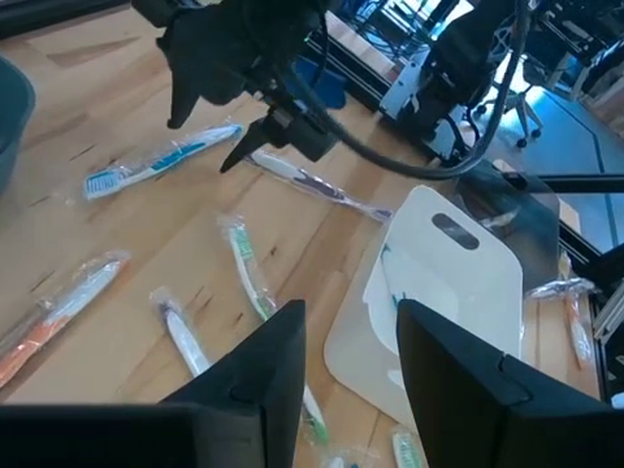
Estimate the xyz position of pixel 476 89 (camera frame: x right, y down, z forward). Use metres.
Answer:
(0.211, -0.186, 0.535)

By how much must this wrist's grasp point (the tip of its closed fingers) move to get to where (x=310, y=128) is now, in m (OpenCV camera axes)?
(-0.013, -0.097, 0.199)

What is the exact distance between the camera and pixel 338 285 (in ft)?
1.301

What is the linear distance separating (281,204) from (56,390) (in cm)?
24.3

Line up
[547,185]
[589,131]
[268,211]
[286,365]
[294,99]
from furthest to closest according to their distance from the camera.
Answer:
1. [589,131]
2. [547,185]
3. [268,211]
4. [294,99]
5. [286,365]

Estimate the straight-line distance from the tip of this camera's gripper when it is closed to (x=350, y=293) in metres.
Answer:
0.268

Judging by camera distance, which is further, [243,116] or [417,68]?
[417,68]

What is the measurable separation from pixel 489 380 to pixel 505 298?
368mm

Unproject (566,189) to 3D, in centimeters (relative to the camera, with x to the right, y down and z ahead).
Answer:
(35.1, -6.2, 57.1)

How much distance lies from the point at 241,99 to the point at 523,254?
38.5cm

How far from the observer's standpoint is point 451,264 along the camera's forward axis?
448 mm

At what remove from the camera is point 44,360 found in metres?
0.253

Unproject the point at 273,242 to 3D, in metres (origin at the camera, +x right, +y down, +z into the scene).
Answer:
(-0.035, 0.008, 0.389)

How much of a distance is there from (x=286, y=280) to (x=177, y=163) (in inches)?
5.75

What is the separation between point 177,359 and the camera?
0.290 m

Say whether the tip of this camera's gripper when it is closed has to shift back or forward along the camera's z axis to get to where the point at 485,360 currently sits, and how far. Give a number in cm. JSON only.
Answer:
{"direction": "back", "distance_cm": 3.8}

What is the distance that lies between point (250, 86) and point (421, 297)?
0.889ft

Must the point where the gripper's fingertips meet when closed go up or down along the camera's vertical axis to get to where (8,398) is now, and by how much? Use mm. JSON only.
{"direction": "down", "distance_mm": 72}

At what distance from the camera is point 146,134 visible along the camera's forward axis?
0.388 m

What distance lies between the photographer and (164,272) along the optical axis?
0.321m

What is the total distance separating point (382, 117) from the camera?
2.006 ft

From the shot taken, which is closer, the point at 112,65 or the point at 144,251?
the point at 144,251

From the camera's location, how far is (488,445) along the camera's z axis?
2.40 inches

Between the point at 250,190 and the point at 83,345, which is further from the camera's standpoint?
the point at 250,190

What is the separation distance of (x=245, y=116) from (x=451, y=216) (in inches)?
9.72

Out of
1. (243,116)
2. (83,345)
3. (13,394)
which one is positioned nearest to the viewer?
(13,394)

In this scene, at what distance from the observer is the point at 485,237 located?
0.419m
